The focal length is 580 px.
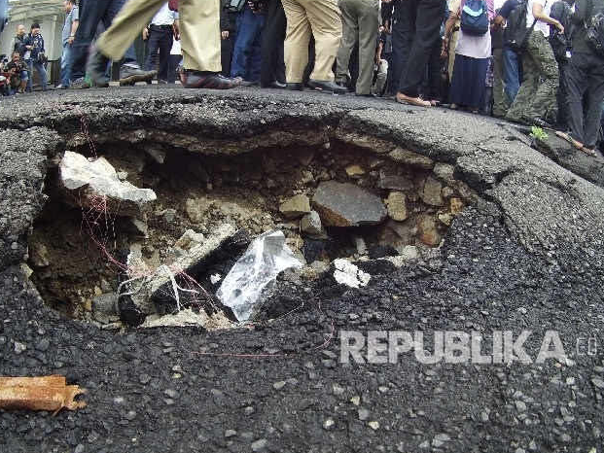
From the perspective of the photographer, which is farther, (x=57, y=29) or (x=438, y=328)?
(x=57, y=29)

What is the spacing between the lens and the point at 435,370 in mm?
2159

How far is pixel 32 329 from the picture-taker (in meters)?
2.19

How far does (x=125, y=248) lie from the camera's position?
3.30m

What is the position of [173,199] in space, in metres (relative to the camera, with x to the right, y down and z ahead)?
(-0.83, -0.17, 3.74)

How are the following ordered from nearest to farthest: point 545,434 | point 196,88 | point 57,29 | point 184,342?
point 545,434
point 184,342
point 196,88
point 57,29

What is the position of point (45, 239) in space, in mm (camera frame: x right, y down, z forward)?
(-1366, 70, 3070)

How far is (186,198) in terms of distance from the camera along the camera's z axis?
12.4 feet

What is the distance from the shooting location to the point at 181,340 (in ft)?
7.61

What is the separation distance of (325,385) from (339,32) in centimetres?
410

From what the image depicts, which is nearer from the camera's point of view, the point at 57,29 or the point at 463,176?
the point at 463,176

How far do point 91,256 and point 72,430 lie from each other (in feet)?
4.75

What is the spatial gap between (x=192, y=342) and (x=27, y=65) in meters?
9.97

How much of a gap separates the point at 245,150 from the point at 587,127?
4200 millimetres

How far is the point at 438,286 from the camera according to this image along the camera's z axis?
2.61 metres

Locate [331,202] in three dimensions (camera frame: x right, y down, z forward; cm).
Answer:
(19, -16, 379)

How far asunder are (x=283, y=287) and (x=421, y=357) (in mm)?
777

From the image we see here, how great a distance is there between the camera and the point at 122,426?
1.93 metres

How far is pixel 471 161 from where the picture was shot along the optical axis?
3.41 meters

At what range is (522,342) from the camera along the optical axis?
91.8 inches

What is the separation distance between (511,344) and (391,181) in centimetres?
162

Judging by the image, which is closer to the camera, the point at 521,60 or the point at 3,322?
the point at 3,322

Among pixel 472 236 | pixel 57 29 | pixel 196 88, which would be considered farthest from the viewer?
pixel 57 29
